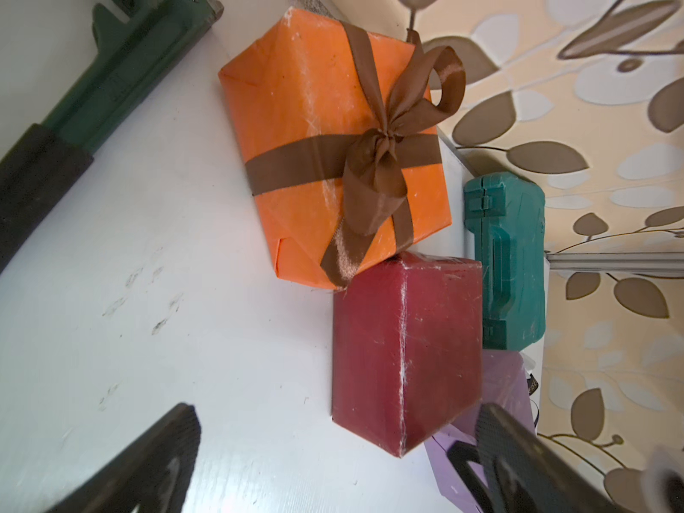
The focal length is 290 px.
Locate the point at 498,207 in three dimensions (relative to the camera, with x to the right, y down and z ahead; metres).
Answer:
(0.209, -0.062, 0.387)

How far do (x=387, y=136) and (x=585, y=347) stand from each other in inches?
31.54

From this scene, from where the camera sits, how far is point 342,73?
0.164m

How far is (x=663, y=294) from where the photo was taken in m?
0.622

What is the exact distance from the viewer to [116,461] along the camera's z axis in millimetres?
68

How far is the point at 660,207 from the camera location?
476mm

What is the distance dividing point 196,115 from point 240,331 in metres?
0.138

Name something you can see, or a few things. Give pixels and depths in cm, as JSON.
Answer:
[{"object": "brown bow", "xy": [376, 150], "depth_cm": 16.1}]

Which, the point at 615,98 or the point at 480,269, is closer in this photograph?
the point at 480,269

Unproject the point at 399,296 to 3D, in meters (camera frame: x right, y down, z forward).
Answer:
(0.041, 0.027, 0.206)

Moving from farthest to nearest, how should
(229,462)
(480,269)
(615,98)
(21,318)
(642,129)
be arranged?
(642,129), (615,98), (480,269), (229,462), (21,318)

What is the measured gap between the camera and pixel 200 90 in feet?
0.608

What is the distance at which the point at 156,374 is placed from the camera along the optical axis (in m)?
0.169

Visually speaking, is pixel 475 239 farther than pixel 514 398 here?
Yes

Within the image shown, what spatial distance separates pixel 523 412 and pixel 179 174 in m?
0.432

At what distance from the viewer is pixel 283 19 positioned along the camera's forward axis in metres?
0.144

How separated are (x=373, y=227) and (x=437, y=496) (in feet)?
1.261

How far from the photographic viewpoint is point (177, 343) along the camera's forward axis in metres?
0.176
